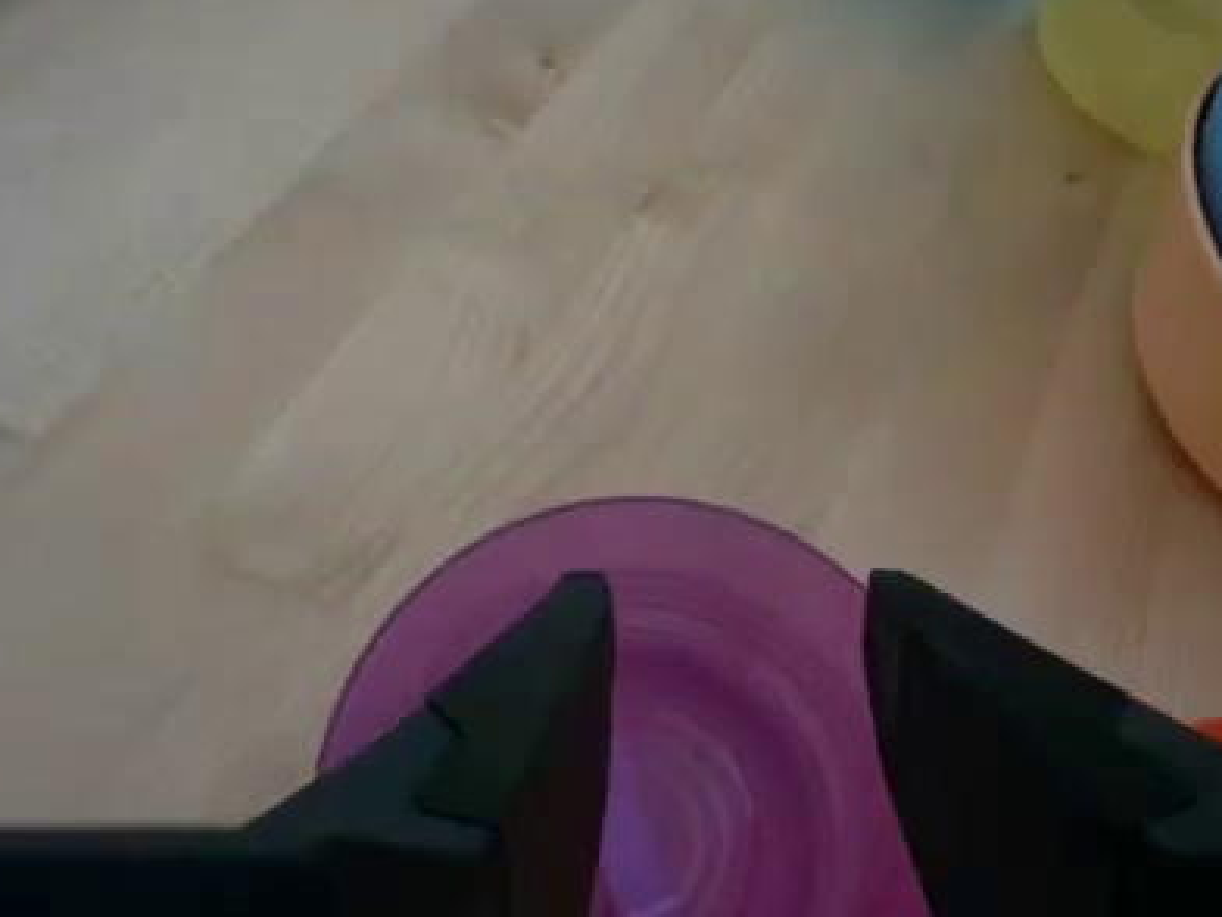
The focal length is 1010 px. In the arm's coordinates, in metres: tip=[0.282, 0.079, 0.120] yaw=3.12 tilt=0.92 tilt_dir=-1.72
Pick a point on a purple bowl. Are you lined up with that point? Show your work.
Purple bowl: at (681, 778)
Going straight down, the gripper lands at: (610, 841)
Error right in the image ~ 0.016 m
Error up in the image ~ 0.013 m
Image right, in the arm's axes = (cos(yaw), sin(yaw)) = (cos(3.12), sin(3.12)) = (-1.000, 0.022)
Image up, in the arm's axes = (-sin(yaw), cos(yaw)) = (-0.022, -1.000)
Move = error right * image right + error up * image up = 0.016 * (-1.000, 0.022) + 0.013 * (-0.022, -1.000) = (-0.016, -0.013) m
Target = tip + move = (0.282, 0.079) + (-0.016, -0.013) = (0.266, 0.066) m
Distance to move = sqrt((-0.016)**2 + (-0.013)**2) = 0.021 m
Lined up (within 0.02 m)? 0.021 >= 0.02, so no
